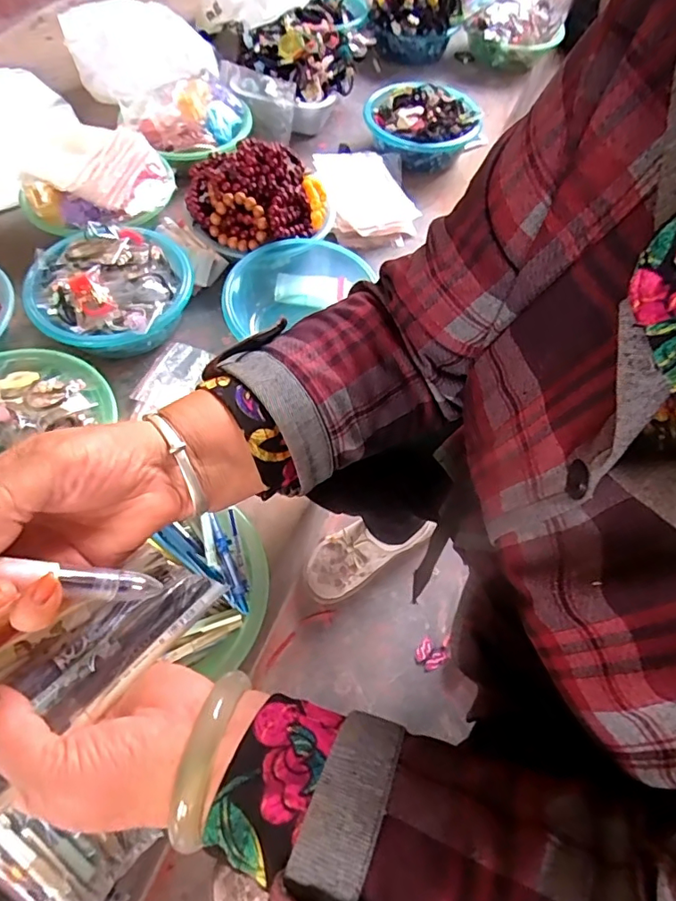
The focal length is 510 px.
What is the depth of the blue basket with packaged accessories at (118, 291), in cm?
74.2
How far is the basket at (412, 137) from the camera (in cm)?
101.4
